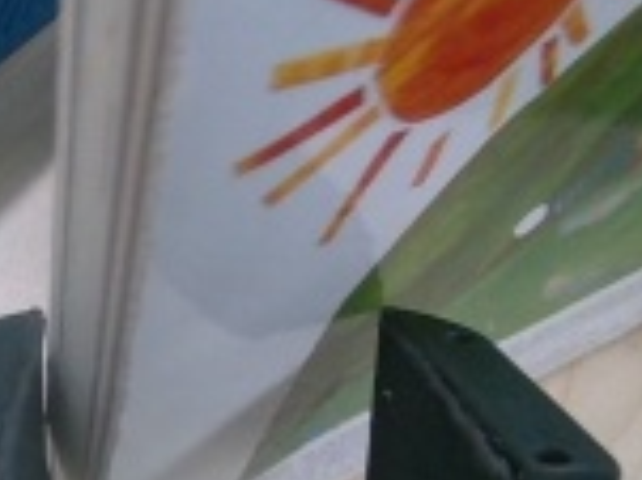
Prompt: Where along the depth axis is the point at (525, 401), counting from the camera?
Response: 3.2 inches

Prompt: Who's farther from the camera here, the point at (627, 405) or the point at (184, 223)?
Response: the point at (627, 405)

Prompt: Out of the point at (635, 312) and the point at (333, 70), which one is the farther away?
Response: the point at (635, 312)

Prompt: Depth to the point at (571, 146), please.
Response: 4.3 inches

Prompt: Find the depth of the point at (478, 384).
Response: 3.3 inches

